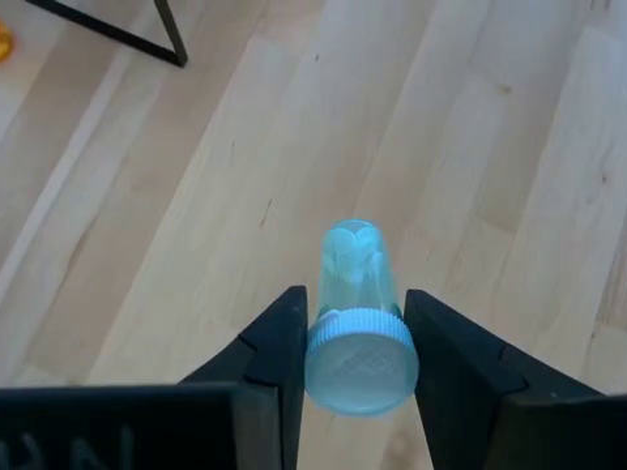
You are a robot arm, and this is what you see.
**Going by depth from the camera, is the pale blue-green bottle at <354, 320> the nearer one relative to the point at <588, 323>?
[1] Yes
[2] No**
[1] Yes

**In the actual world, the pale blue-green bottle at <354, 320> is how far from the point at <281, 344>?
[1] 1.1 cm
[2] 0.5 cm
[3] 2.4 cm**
[3] 2.4 cm

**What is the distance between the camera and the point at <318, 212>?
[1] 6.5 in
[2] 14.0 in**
[2] 14.0 in

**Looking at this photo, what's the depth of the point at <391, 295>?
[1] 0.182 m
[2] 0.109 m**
[2] 0.109 m

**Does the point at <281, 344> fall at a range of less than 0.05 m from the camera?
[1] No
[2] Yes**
[1] No

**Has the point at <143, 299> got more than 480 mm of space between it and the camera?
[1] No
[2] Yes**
[1] No

